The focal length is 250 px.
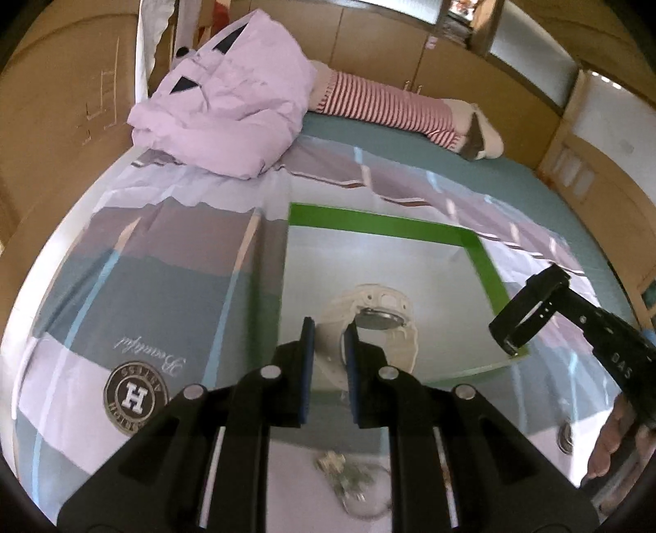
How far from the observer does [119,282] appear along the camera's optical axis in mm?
241

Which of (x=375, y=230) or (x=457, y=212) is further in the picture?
(x=457, y=212)

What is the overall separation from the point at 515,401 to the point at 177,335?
433mm

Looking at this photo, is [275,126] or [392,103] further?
[392,103]

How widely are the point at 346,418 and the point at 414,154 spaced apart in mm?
712

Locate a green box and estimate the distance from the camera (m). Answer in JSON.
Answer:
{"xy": [484, 263], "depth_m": 0.308}

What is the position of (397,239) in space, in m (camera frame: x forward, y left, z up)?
(0.337, -0.095, 0.030)

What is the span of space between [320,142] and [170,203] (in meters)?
0.391

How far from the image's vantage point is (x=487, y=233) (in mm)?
474

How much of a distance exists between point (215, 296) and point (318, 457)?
0.204 meters

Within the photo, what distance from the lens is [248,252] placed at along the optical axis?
0.294 meters

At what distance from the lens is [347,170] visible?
0.507 m

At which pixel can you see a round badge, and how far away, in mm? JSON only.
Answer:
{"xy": [135, 400], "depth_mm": 166}

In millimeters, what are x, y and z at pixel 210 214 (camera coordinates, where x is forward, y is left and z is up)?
(350, 179, 71)

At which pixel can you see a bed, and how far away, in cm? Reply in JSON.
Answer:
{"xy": [164, 263], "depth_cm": 27.7}

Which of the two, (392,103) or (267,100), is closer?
(267,100)

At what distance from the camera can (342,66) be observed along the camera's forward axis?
0.837 meters

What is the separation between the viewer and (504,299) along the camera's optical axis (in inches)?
10.35

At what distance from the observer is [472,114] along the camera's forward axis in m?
0.770

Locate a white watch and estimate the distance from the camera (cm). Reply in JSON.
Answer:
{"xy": [371, 324], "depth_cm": 13.7}

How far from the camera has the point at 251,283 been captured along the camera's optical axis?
0.884 feet
